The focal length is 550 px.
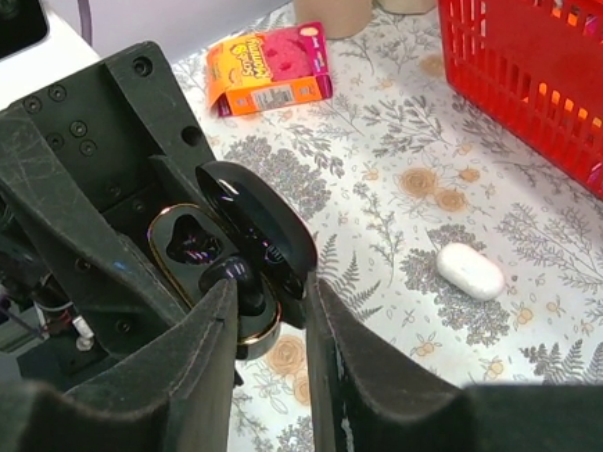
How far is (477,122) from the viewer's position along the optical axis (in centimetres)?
63.8

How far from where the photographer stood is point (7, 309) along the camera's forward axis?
23.88 inches

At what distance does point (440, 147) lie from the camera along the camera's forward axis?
627 millimetres

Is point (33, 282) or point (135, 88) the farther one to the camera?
point (33, 282)

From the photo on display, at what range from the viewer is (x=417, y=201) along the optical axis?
596 mm

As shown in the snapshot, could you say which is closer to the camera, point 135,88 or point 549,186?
point 135,88

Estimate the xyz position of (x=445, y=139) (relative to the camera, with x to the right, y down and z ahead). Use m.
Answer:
(0.165, -0.100, 0.633)

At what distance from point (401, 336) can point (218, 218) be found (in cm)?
38.3

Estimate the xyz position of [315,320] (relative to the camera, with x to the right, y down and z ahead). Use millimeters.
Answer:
(3, 21, 123)

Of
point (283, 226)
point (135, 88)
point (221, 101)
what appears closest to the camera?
point (283, 226)

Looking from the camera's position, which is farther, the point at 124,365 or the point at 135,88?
the point at 135,88

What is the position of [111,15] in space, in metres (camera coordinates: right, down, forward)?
(-0.264, -0.292, 0.738)

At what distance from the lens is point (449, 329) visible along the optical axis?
20.42 inches

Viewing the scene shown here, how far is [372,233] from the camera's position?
58.5 cm

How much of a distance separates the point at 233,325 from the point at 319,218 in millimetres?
469

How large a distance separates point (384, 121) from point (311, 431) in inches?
14.43

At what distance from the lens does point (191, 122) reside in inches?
7.99

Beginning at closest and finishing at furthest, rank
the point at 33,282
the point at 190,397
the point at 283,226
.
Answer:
the point at 190,397 → the point at 283,226 → the point at 33,282

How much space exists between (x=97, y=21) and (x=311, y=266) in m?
0.708

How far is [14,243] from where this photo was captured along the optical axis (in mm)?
314

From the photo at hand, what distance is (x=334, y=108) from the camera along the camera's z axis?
68.5 cm

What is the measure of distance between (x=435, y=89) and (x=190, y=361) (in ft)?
2.110

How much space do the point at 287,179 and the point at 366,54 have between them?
21.8cm
